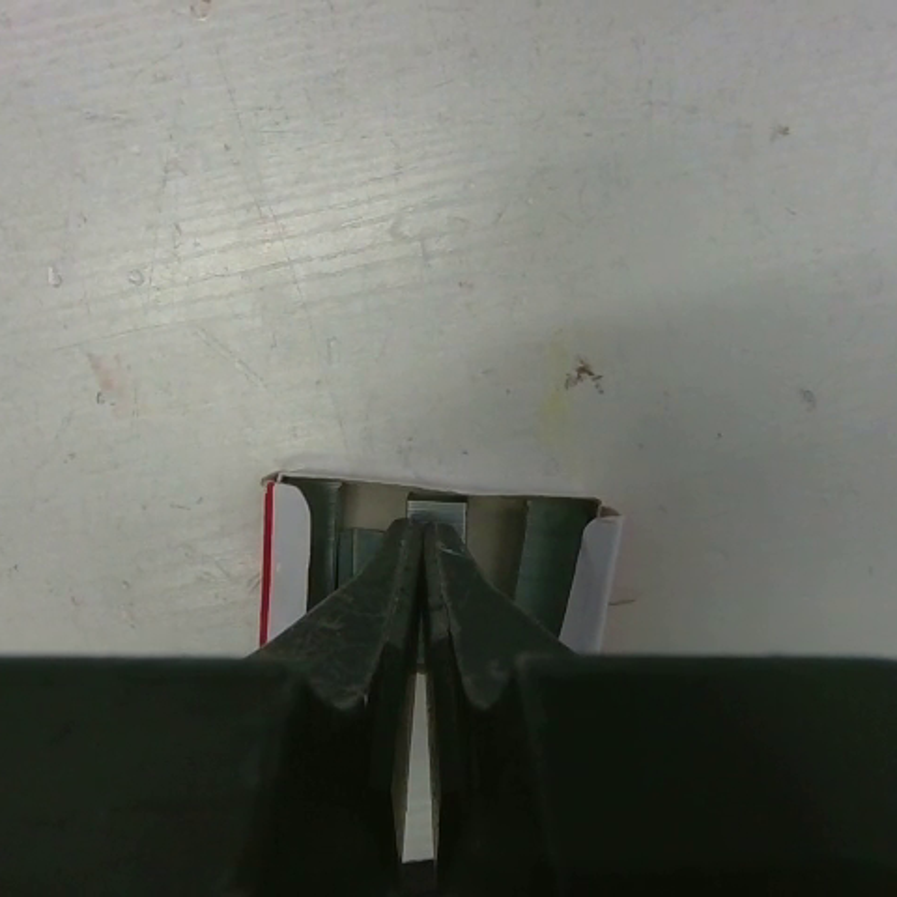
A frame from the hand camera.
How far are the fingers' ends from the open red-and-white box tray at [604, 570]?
Distance is 0.039 metres.
